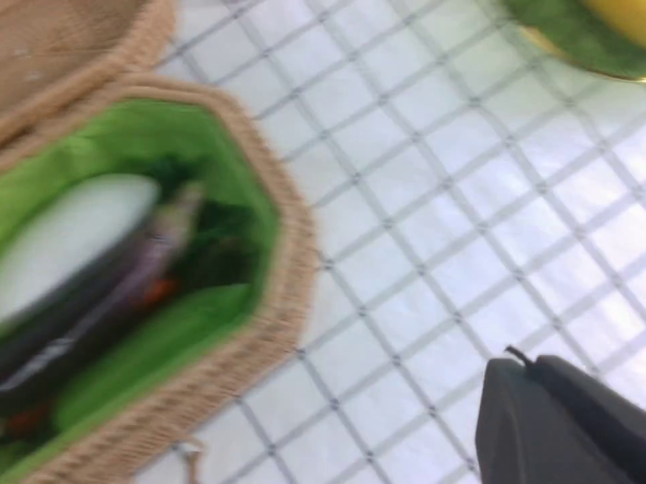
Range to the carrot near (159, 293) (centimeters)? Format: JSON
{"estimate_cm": 33.4}
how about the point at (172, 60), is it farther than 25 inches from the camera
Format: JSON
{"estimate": false}
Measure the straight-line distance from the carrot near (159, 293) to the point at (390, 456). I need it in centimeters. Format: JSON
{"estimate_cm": 17.6}
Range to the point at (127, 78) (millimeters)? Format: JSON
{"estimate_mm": 307}
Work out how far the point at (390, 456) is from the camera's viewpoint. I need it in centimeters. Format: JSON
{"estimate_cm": 38.1}
